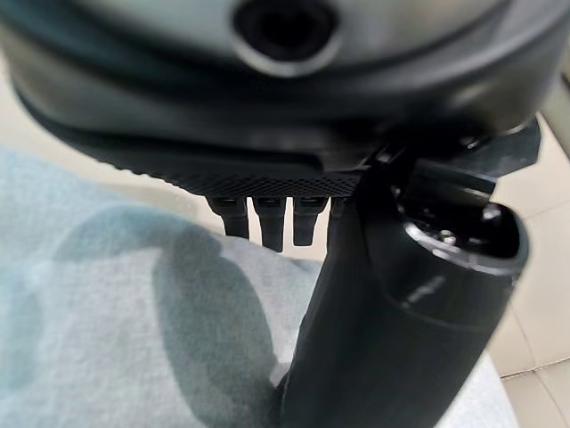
Looking at the surface at <222, 209> and the surface at <306, 79>, the one further back is the surface at <222, 209>.
Going straight from the surface at <327, 414> to the surface at <357, 412> covers 1.1 cm.
The camera is separated from the surface at <327, 414> by 8.2 cm.
From the lens, the surface at <357, 412> is about 7.7 cm away.
The camera is separated from the surface at <480, 158> by 6.0 cm.
The actual distance between the surface at <306, 79> and the surface at <480, 158> is close to 4.2 cm.
The surface at <539, 34> sits 4.2 cm from the camera.
